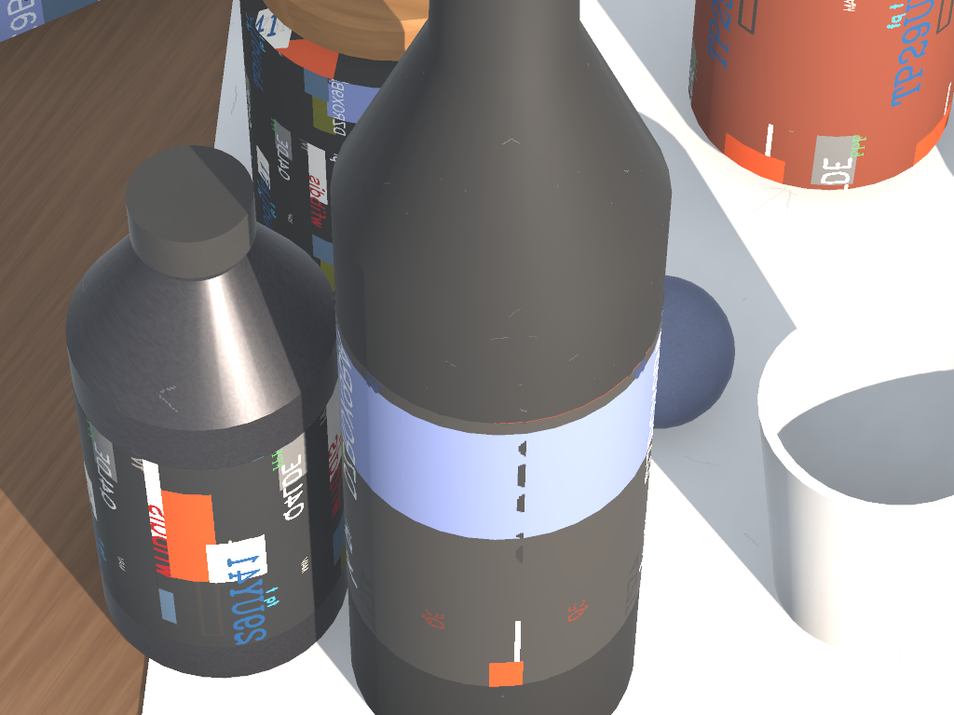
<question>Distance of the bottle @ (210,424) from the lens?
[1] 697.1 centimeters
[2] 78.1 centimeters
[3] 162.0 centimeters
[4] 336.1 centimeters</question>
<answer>2</answer>
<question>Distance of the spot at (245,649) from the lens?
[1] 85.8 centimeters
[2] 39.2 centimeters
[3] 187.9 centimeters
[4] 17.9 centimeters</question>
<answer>1</answer>
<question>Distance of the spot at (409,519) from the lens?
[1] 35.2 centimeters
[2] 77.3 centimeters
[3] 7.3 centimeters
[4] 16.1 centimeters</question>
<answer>2</answer>
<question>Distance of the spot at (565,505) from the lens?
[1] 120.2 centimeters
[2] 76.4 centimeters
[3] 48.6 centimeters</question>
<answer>2</answer>
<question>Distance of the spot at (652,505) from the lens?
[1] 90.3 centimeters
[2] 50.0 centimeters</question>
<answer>1</answer>
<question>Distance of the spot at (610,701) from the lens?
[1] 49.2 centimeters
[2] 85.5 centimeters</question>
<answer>2</answer>
